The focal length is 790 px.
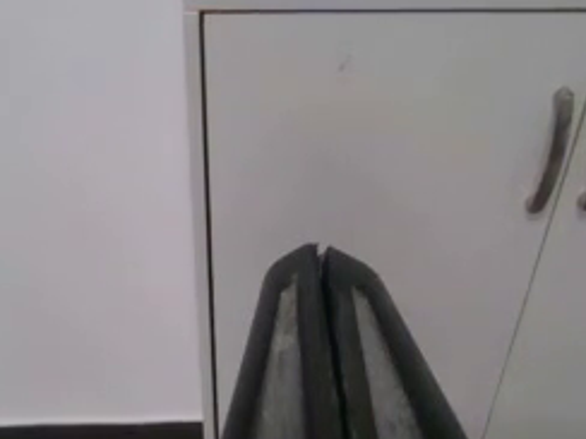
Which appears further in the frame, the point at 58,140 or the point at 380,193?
the point at 58,140

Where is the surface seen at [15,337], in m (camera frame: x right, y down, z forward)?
(-0.331, 0.139, 0.915)

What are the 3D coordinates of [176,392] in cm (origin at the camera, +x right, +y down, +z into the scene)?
(-15.0, 22.1, 99.0)

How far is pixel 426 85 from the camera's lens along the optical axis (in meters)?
0.483

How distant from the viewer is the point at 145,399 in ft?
3.263

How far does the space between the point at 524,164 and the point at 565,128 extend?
0.035 m

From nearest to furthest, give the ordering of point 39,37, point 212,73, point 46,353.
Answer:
point 212,73 → point 39,37 → point 46,353

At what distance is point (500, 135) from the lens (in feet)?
1.671

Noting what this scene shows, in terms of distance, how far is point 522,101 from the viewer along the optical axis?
1.634ft

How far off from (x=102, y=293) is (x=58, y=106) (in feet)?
0.765

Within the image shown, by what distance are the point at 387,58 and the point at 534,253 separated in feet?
0.631

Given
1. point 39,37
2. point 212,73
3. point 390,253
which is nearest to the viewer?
point 212,73

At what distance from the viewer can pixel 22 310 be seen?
0.894m

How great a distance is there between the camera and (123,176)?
2.635ft

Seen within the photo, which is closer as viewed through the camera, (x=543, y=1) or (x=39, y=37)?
(x=543, y=1)

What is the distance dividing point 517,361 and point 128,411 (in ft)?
1.834

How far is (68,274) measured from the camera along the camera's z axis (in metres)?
0.868

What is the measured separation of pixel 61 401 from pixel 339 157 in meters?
0.642

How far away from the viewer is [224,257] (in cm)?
53.2

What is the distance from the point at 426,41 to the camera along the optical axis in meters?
0.467

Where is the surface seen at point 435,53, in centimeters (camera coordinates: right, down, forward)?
(8.1, -9.4, 47.1)

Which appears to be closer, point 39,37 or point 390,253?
point 390,253

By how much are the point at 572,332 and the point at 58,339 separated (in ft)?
1.923
